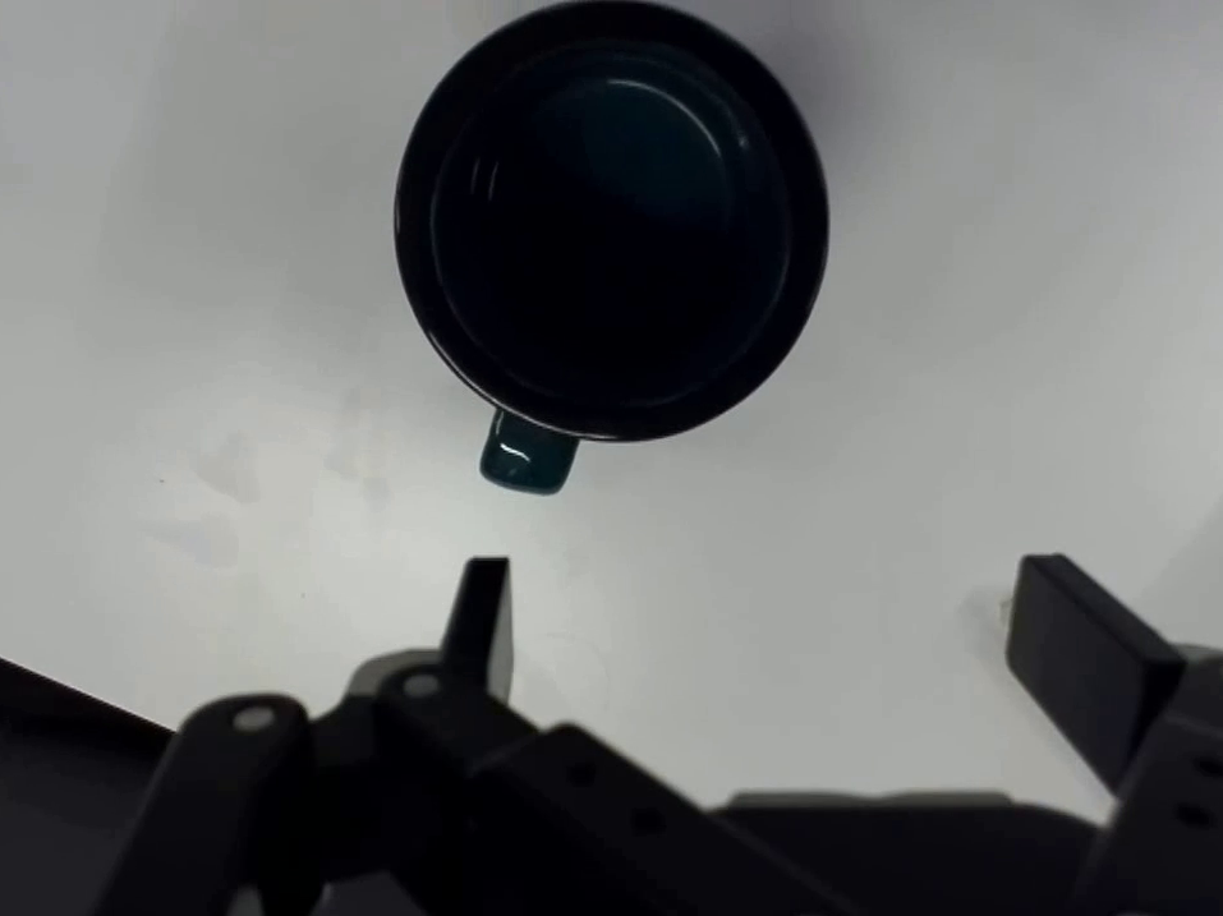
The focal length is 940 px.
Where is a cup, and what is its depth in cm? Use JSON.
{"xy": [611, 219], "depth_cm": 25.1}
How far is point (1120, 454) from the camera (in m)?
0.339
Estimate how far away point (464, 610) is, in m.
0.138
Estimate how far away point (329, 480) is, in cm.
34.5
